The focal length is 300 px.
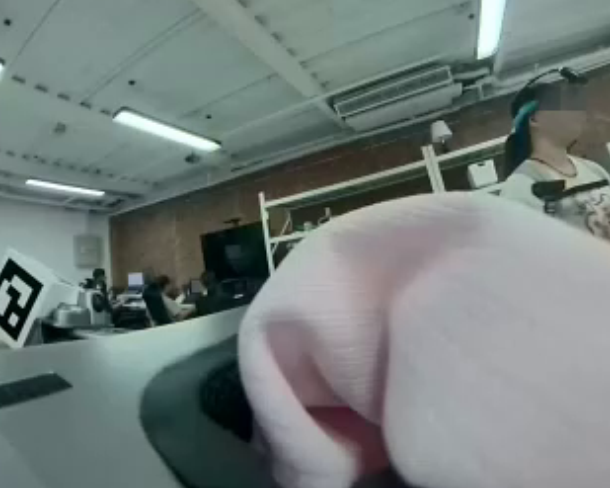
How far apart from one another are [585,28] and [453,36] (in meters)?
1.943

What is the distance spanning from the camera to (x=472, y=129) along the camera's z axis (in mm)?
3224

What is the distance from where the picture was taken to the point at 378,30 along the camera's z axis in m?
2.186

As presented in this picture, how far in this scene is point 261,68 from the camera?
259.9cm

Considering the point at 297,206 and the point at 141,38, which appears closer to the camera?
the point at 141,38

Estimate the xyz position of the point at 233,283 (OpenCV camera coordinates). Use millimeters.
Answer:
(-756, 434, 3311)

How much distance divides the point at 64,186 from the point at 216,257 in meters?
2.710

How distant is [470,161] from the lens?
3098mm

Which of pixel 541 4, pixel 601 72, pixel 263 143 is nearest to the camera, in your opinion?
pixel 541 4

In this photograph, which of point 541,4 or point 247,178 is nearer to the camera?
point 541,4

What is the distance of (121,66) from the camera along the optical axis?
222.4cm

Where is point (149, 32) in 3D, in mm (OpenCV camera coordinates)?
(-1321, -1580, 1873)

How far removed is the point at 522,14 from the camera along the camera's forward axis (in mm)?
1908

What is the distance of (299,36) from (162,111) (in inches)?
76.20

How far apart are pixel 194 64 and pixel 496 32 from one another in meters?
2.741

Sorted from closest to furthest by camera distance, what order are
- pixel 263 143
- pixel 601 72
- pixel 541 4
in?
pixel 541 4 < pixel 601 72 < pixel 263 143

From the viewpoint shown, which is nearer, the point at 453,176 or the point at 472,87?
the point at 472,87

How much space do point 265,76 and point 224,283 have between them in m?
2.226

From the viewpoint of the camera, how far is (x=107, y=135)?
354.8cm

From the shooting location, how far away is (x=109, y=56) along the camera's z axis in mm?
2050

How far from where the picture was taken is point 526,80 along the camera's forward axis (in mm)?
2537

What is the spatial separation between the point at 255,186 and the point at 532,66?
4406 mm

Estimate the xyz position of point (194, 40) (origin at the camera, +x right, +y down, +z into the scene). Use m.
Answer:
(-0.989, -1.627, 2.058)
